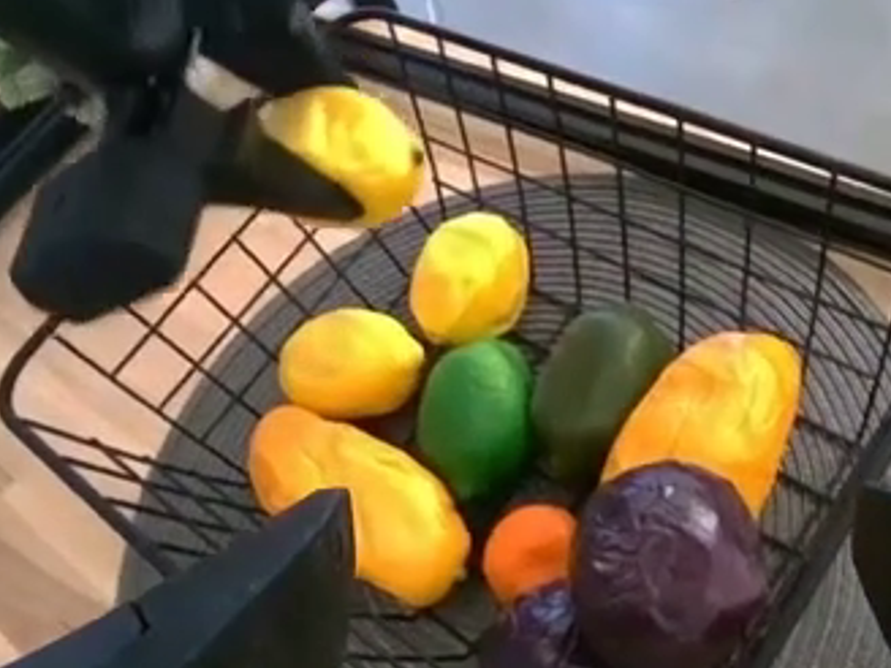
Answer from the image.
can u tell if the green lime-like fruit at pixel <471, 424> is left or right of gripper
My answer: left.
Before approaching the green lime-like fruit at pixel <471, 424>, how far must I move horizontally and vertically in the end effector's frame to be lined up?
The gripper should go 3.5 cm left and 9.1 cm down.
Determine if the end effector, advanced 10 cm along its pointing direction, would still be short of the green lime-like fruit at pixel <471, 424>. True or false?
True
